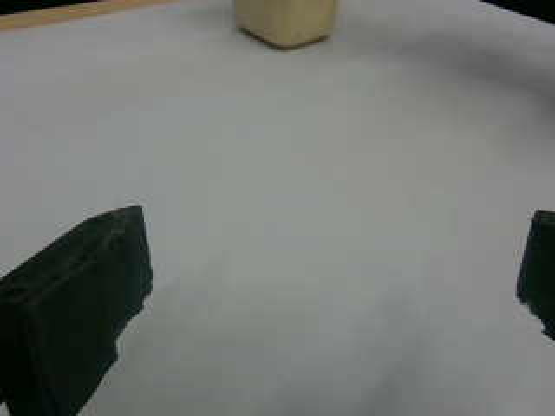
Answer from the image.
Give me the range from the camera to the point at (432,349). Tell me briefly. 153 millimeters, roughly.
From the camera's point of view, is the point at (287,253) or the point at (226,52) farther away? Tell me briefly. The point at (226,52), by depth.
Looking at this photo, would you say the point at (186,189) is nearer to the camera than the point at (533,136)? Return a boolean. true
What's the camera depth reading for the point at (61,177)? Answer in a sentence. It's about 212 millimeters away.
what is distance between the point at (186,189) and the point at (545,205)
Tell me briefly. Somewhere around 217 millimeters.
